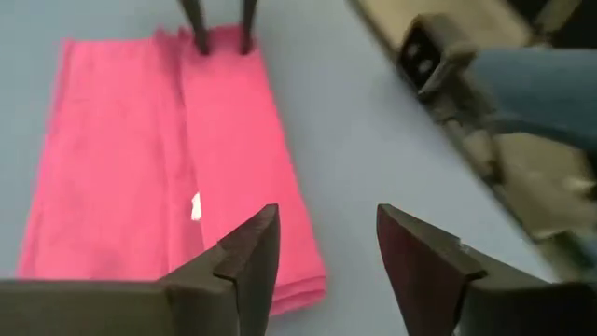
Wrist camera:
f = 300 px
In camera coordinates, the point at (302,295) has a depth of 16.4cm.
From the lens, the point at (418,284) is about 7.7cm away.
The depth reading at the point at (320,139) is 23.1cm.
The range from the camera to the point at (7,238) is 17.5cm.
